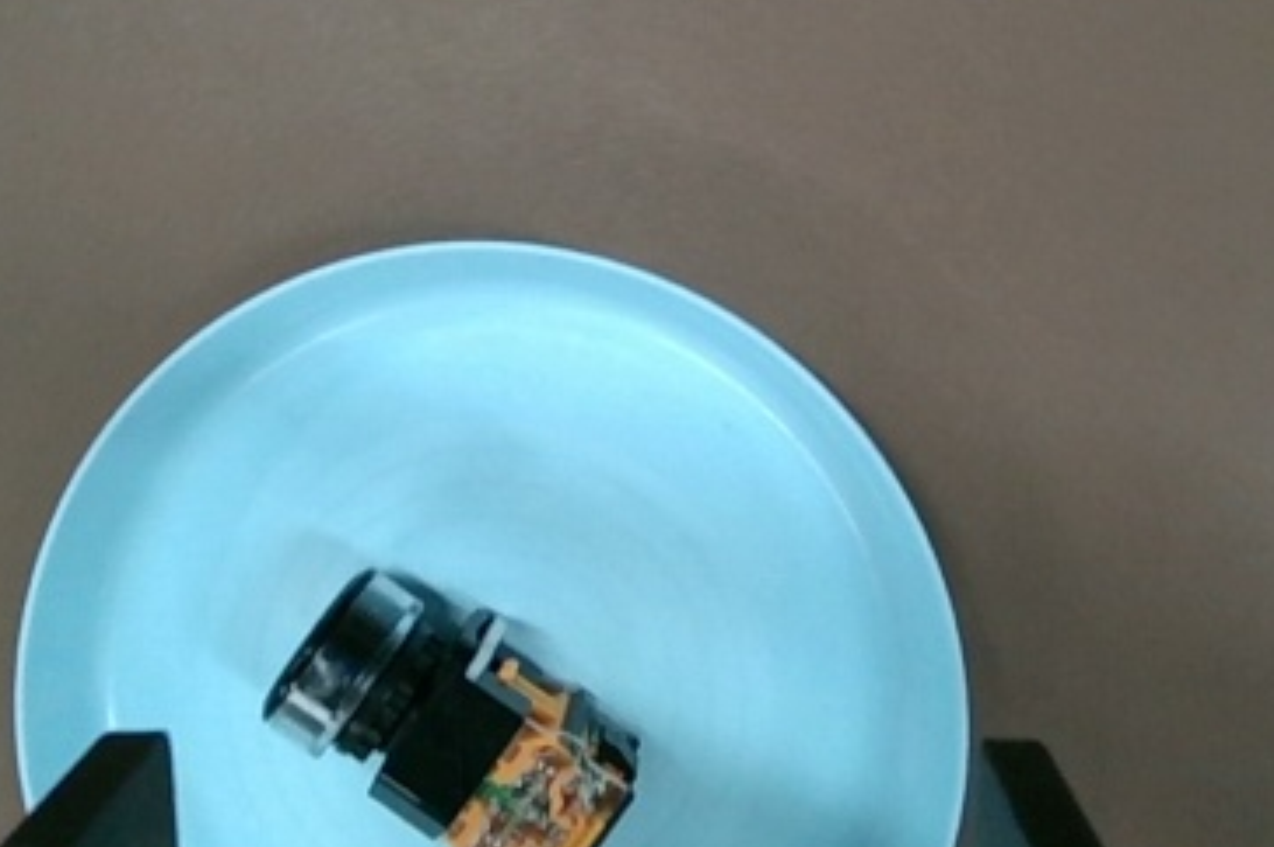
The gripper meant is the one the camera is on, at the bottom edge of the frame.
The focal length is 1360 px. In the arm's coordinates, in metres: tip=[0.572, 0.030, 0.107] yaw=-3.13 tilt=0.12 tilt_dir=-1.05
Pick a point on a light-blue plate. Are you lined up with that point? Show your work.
Light-blue plate: at (533, 432)
Going straight down, the gripper lands at: (641, 615)
Error right in the image ≈ -0.022 m
Error up in the image ≈ 0.037 m
Image right, in the arm's axes = (cos(yaw), sin(yaw)) = (cos(-3.13), sin(-3.13)) = (-1.000, -0.012)
Image up, in the arm's axes = (-sin(yaw), cos(yaw)) = (0.012, -1.000)
Move = error right * image right + error up * image up = -0.022 * (-1.000, -0.012) + 0.037 * (0.012, -1.000) = (0.022, -0.037) m
New position = tip + move = (0.572, 0.030) + (0.022, -0.037) = (0.594, -0.007) m
Distance to move = sqrt(0.022^2 + (-0.037)^2) = 0.043 m
Lined up (within 0.02 m)? 0.043 >= 0.02, so no
